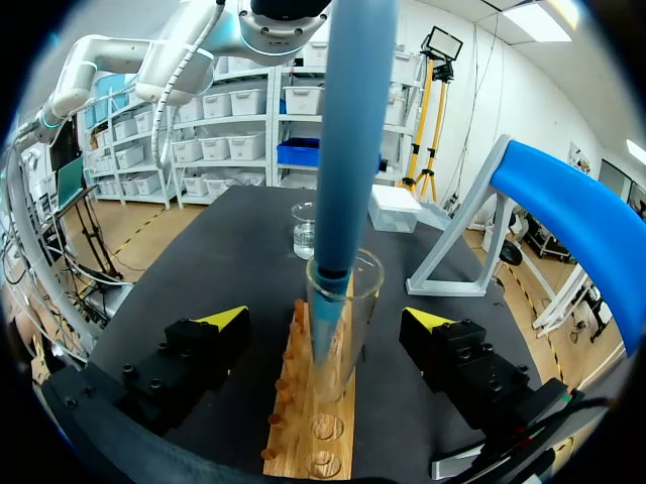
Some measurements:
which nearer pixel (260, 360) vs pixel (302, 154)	pixel (260, 360)
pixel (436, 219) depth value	47 cm
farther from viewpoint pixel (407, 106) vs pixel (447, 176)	pixel (447, 176)
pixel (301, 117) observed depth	148 cm
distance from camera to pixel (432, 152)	162 cm
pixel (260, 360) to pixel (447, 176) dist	255 cm
